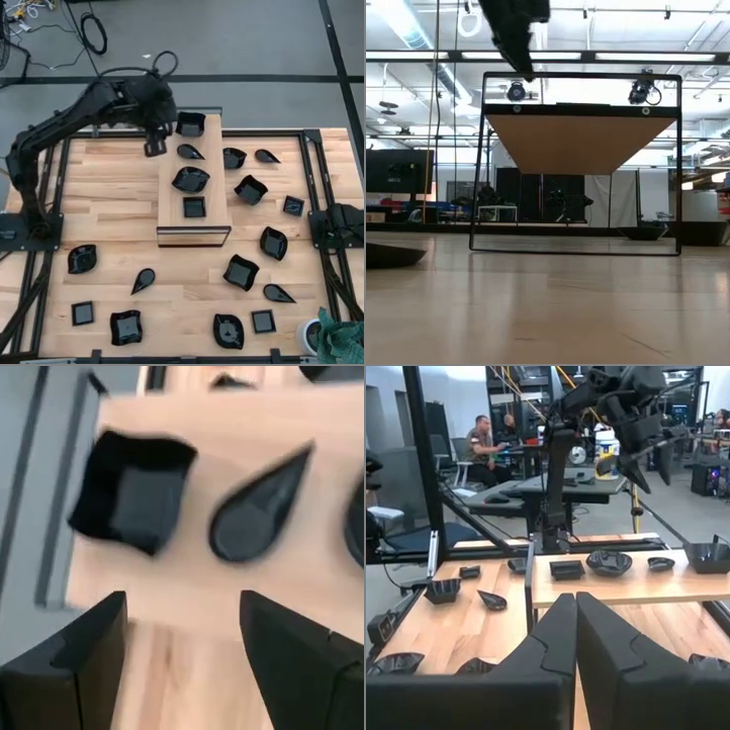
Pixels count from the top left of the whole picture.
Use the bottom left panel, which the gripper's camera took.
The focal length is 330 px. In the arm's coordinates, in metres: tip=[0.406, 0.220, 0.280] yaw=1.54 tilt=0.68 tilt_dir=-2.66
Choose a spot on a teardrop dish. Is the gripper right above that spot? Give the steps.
Teardrop dish: at (260, 518)
Spot straight below the gripper: (242, 619)
Gap right in the image ≈ 0.019 m
Gap up in the image ≈ 0.070 m
Image right, in the arm's axes = (cos(yaw), sin(yaw)) = (cos(1.54), sin(1.54)) = (0.031, 1.000)
Image up, in the arm's axes = (-sin(yaw), cos(yaw)) = (-1.000, 0.031)
Move = gap right × image right + gap up × image up = 0.019 × (0.031, 1.000) + 0.070 × (-1.000, 0.031) = (-0.069, 0.021) m
Target = tip + move = (0.406, 0.220) + (-0.069, 0.021) = (0.337, 0.241) m
Length of the move = √((-0.069)² + 0.021²) = 0.072 m
Lined up (within 0.02 m)? 0.072 ≥ 0.02, so no
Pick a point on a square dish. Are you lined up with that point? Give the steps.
Square dish: at (133, 493)
Spot straight below the gripper: (242, 619)
Gap right in the image ≈ -0.076 m
Gap up in the image ≈ 0.098 m
Image right, in the arm's axes = (cos(yaw), sin(yaw)) = (cos(1.54), sin(1.54)) = (0.031, 1.000)
Image up, in the arm's axes = (-sin(yaw), cos(yaw)) = (-1.000, 0.031)
Move = gap right × image right + gap up × image up = -0.076 × (0.031, 1.000) + 0.098 × (-1.000, 0.031) = (-0.100, -0.073) m
Target = tip + move = (0.406, 0.220) + (-0.100, -0.073) = (0.306, 0.147) m
Length of the move = √((-0.100)² + (-0.073)²) = 0.124 m
Lined up (within 0.02 m)? 0.124 ≥ 0.02, so no
